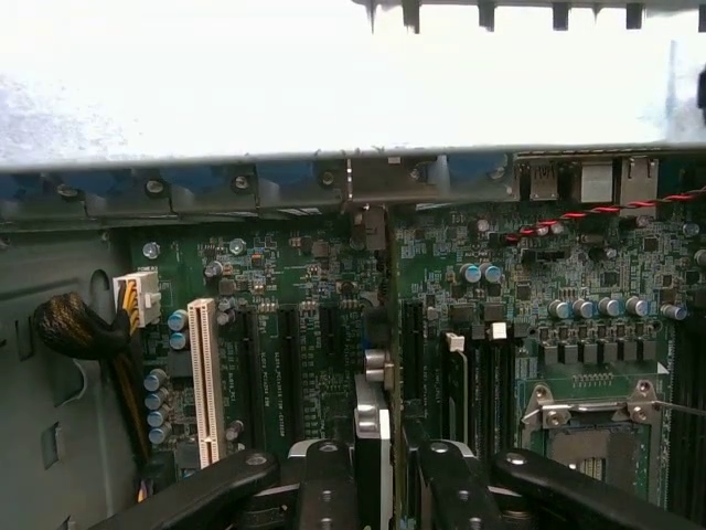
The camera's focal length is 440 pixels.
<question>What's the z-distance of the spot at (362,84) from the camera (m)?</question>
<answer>0.062 m.</answer>
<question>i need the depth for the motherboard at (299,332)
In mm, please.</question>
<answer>It's 217 mm away.</answer>
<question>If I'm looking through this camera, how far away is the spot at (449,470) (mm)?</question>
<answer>94 mm, roughly.</answer>
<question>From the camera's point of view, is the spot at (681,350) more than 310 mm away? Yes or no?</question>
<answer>no</answer>
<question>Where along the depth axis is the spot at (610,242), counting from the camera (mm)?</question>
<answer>Somewhere near 219 mm.</answer>
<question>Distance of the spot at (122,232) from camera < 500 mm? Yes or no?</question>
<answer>yes</answer>
